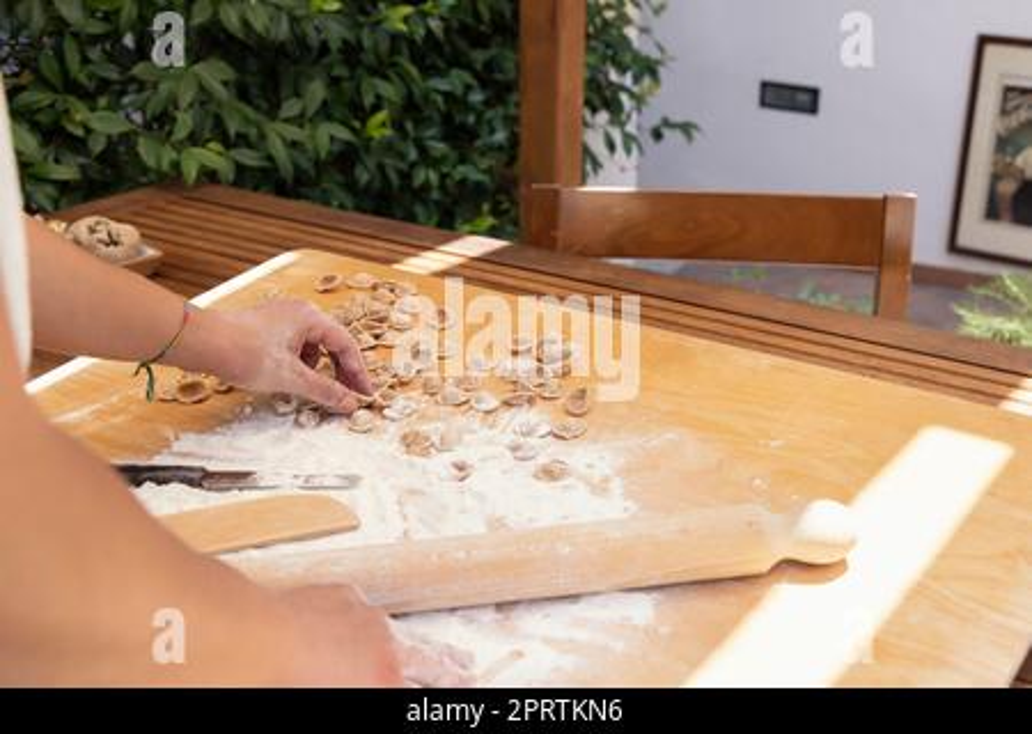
Judging true size, the larger of the green bracelet at pixel column 161, row 354 and the chair backrest at pixel column 735, row 230 is the chair backrest.
The physical width of the wooden rolling pin at pixel column 572, row 556 comes out to 0.04 metres.
The chair backrest at pixel column 735, row 230 and the wooden rolling pin at pixel column 572, row 556 are 0.80 metres apart.
